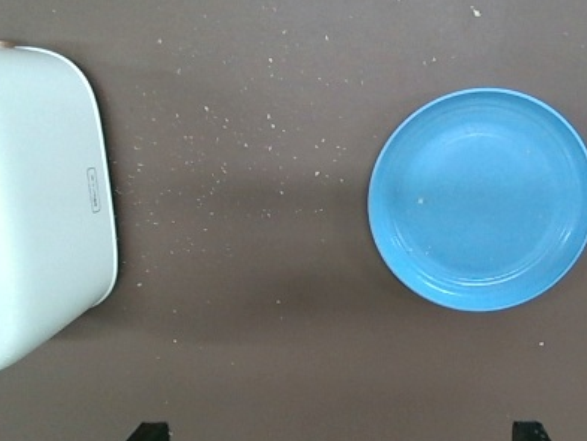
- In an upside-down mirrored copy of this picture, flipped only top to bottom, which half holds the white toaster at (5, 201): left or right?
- left
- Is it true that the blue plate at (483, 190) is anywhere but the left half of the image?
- yes
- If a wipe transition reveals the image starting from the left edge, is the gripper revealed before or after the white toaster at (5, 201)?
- after
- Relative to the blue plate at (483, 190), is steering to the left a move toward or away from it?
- away from
